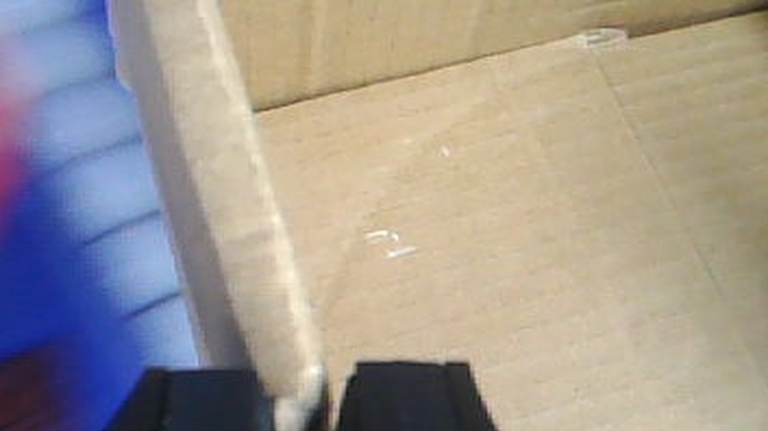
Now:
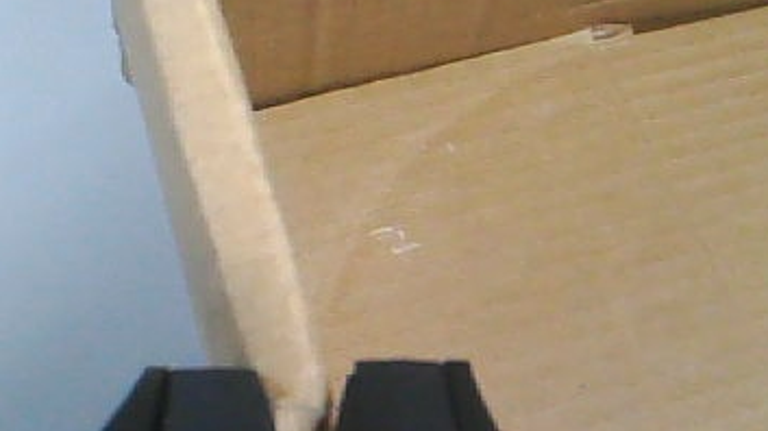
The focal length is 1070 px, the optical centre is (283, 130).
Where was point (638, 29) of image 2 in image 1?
[632, 33]
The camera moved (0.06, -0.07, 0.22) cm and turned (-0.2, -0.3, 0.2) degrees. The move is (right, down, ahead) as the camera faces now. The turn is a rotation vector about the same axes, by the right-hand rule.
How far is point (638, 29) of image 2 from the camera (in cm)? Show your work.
Match in image 1: (632, 33)
Lens distortion: small
With the camera's turn undone = (632, 33) rotated by (0.2, 0.3, -0.2) degrees = (638, 28)
Parallax in y = 28 - 29 = -1 px, too small to triangulate
Depth by eye ≈ 37.4 cm
